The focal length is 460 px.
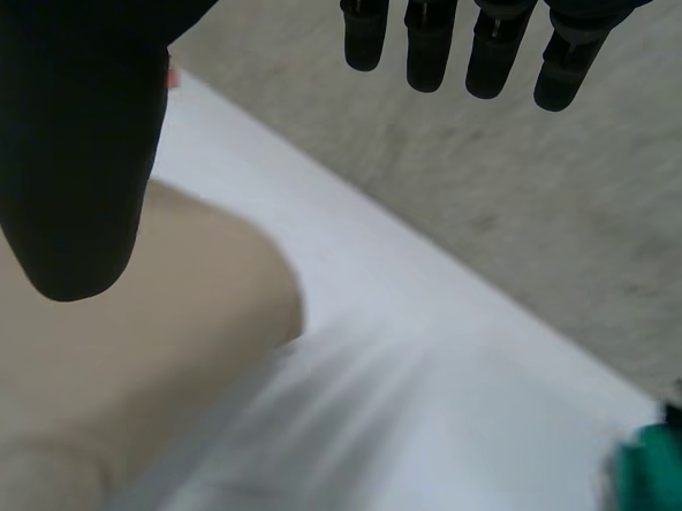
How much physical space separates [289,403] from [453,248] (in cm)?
44.7

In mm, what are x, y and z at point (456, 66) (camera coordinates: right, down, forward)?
(160, -262, 619)

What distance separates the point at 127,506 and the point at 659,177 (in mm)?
618

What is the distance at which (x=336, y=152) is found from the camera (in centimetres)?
73.5

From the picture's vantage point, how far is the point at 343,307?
41.0cm

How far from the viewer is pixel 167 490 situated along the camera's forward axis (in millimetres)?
211

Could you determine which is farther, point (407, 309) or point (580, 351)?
point (580, 351)

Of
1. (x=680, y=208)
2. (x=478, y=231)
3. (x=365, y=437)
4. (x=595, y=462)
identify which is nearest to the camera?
(x=365, y=437)

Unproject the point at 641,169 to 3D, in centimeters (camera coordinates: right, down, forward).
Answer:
(36.5, -10.4, 54.3)

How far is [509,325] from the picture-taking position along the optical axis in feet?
1.856

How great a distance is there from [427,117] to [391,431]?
0.478 meters

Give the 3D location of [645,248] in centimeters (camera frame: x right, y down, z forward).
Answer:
(37.9, -0.9, 55.8)

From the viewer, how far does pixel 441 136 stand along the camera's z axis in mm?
650

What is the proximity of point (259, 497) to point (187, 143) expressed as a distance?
444mm

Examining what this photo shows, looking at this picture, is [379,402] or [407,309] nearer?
[379,402]

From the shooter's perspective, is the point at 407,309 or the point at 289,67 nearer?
the point at 407,309

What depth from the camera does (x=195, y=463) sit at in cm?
22.8

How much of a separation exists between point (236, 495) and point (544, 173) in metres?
0.541

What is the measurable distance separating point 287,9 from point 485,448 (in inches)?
27.31

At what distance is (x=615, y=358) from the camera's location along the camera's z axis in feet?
1.965

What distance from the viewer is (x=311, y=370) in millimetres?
323

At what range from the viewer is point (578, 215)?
0.586 m

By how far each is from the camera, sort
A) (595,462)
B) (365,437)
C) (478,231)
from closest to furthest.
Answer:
(365,437) < (595,462) < (478,231)
